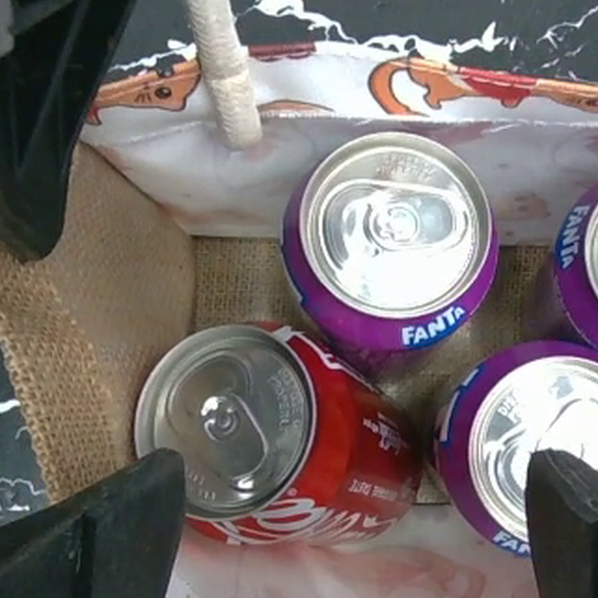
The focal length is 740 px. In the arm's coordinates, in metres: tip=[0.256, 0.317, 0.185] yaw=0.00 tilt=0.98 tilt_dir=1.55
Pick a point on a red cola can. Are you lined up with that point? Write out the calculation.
Red cola can: pixel (297, 451)
Spot straight below the gripper: (354, 460)
Offset right in the picture ~ -0.016 m
Offset up in the picture ~ 0.003 m
Picture right, in the arm's axes = (cos(yaw), sin(yaw)) = (cos(0.00), sin(0.00)) = (1.000, 0.000)
Picture up, in the arm's axes = (-sin(yaw), cos(yaw)) = (0.000, 1.000)
Move = offset right * picture right + offset up * picture up = -0.016 * (1.000, 0.000) + 0.003 * (0.000, 1.000) = (-0.016, 0.003) m
Goal = tip + move = (0.256, 0.317) + (-0.016, 0.003) = (0.240, 0.320) m
Distance to move = sqrt((-0.016)**2 + 0.003**2) = 0.016 m
Lined up (within 0.02 m)? 0.016 < 0.02, so yes
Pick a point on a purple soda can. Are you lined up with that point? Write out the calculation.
Purple soda can: pixel (541, 395)
Spot straight below the gripper: (354, 460)
Offset right in the picture ~ 0.051 m
Offset up in the picture ~ 0.018 m
Picture right, in the arm's axes = (cos(yaw), sin(yaw)) = (cos(0.00), sin(0.00)) = (1.000, 0.000)
Picture up, in the arm's axes = (-sin(yaw), cos(yaw)) = (0.000, 1.000)
Move = offset right * picture right + offset up * picture up = 0.051 * (1.000, 0.000) + 0.018 * (0.000, 1.000) = (0.051, 0.018) m
Goal = tip + move = (0.256, 0.317) + (0.051, 0.018) = (0.307, 0.335) m
Distance to move = sqrt(0.051**2 + 0.018**2) = 0.054 m
Lined up (within 0.02 m)? 0.054 >= 0.02, so no
